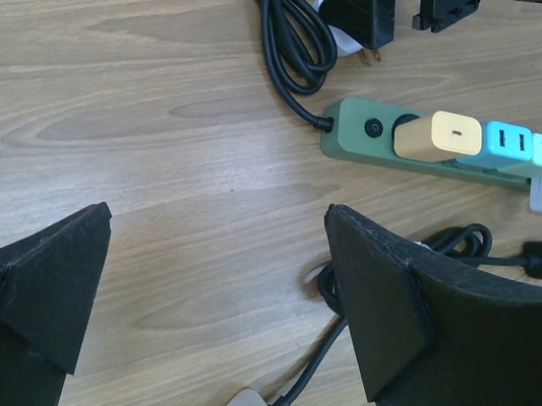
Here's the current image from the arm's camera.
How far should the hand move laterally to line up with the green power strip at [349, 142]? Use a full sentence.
The arm's lateral step to align the jaws with the green power strip at [349, 142] is 95mm right.
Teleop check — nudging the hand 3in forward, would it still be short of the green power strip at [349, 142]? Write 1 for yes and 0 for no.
1
